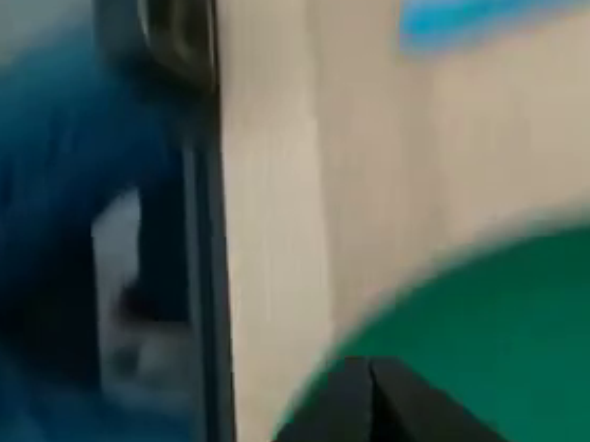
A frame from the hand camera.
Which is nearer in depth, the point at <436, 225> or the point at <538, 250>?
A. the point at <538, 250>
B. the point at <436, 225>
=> A
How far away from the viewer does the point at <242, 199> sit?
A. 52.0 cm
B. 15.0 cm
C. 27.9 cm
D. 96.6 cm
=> C
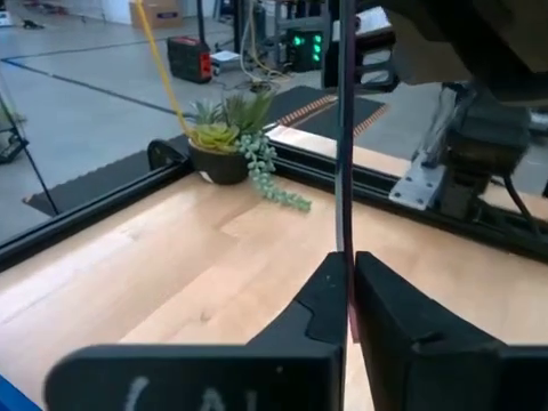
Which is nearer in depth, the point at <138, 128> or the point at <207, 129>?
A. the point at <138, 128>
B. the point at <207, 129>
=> B
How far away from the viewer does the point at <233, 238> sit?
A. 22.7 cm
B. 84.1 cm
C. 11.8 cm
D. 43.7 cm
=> D
